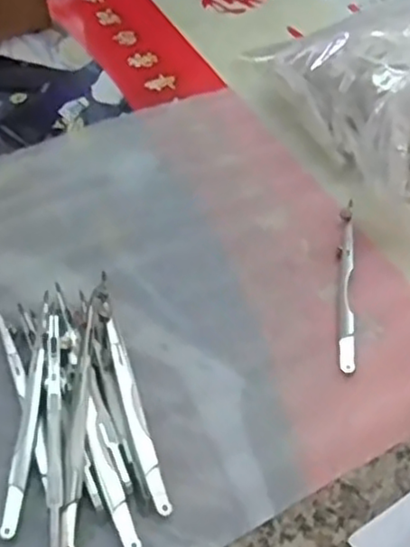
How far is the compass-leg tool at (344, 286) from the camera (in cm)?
34.4
